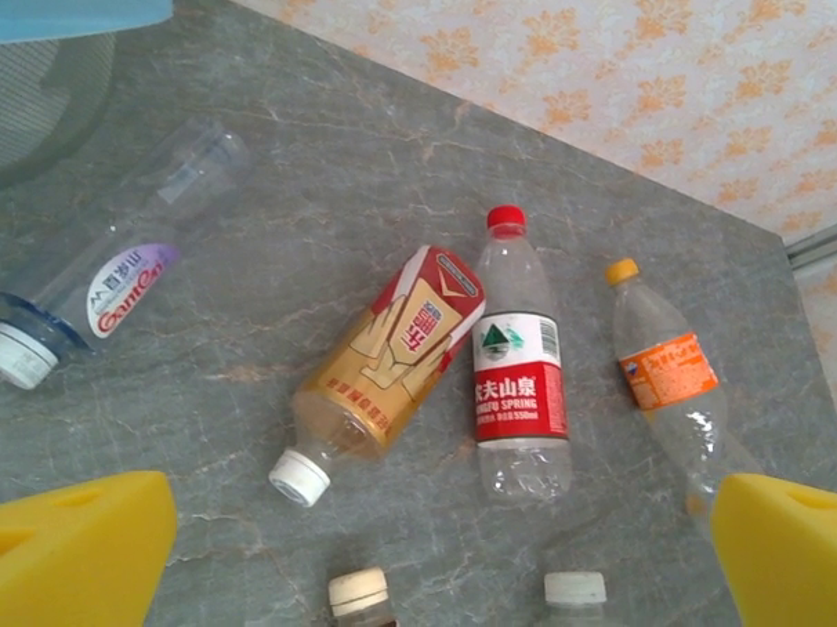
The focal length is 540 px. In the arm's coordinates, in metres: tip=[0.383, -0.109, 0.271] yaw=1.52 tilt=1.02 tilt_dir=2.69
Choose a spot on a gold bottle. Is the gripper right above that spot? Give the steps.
Gold bottle: at (387, 372)
Where the gripper would land: (193, 540)
Error right in the picture ≈ 0.081 m
Error up in the picture ≈ 0.090 m
Picture right, in the arm's axes = (cos(yaw), sin(yaw)) = (cos(1.52), sin(1.52)) = (0.051, 0.999)
Picture up, in the arm's axes = (-sin(yaw), cos(yaw)) = (-0.999, 0.051)
Move = error right × picture right + error up × picture up = 0.081 × (0.051, 0.999) + 0.090 × (-0.999, 0.051) = (-0.086, 0.086) m
Goal = tip + move = (0.383, -0.109) + (-0.086, 0.086) = (0.297, -0.023) m
Distance to move = √((-0.086)² + 0.086²) = 0.122 m
Lined up (within 0.02 m)? 0.122 ≥ 0.02, so no
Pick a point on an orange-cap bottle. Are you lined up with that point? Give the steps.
Orange-cap bottle: at (670, 379)
Where the gripper would land: (193, 540)
Error right in the picture ≈ 0.341 m
Error up in the picture ≈ 0.125 m
Picture right, in the arm's axes = (cos(yaw), sin(yaw)) = (cos(1.52), sin(1.52)) = (0.051, 0.999)
Picture up, in the arm's axes = (-sin(yaw), cos(yaw)) = (-0.999, 0.051)
Move = error right × picture right + error up × picture up = 0.341 × (0.051, 0.999) + 0.125 × (-0.999, 0.051) = (-0.107, 0.347) m
Goal = tip + move = (0.383, -0.109) + (-0.107, 0.347) = (0.276, 0.238) m
Distance to move = √((-0.107)² + 0.347²) = 0.363 m
Lined up (within 0.02 m)? 0.363 ≥ 0.02, so no
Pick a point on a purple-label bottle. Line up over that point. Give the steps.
Purple-label bottle: at (118, 268)
Where the gripper would land: (193, 540)
Error right in the picture ≈ -0.066 m
Error up in the picture ≈ 0.125 m
Picture right, in the arm's axes = (cos(yaw), sin(yaw)) = (cos(1.52), sin(1.52)) = (0.051, 0.999)
Picture up, in the arm's axes = (-sin(yaw), cos(yaw)) = (-0.999, 0.051)
Move = error right × picture right + error up × picture up = -0.066 × (0.051, 0.999) + 0.125 × (-0.999, 0.051) = (-0.128, -0.060) m
Goal = tip + move = (0.383, -0.109) + (-0.128, -0.060) = (0.255, -0.169) m
Distance to move = √((-0.128)² + (-0.060)²) = 0.141 m
Lined up before moving (within 0.02 m)? 0.141 ≥ 0.02, so no
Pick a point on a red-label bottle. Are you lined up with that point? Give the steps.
Red-label bottle: at (518, 365)
Where the gripper would land: (193, 540)
Error right in the picture ≈ 0.185 m
Error up in the picture ≈ 0.114 m
Picture right, in the arm's axes = (cos(yaw), sin(yaw)) = (cos(1.52), sin(1.52)) = (0.051, 0.999)
Picture up, in the arm's axes = (-sin(yaw), cos(yaw)) = (-0.999, 0.051)
Move = error right × picture right + error up × picture up = 0.185 × (0.051, 0.999) + 0.114 × (-0.999, 0.051) = (-0.104, 0.191) m
Goal = tip + move = (0.383, -0.109) + (-0.104, 0.191) = (0.279, 0.082) m
Distance to move = √((-0.104)² + 0.191²) = 0.217 m
Lined up (within 0.02 m)? 0.217 ≥ 0.02, so no
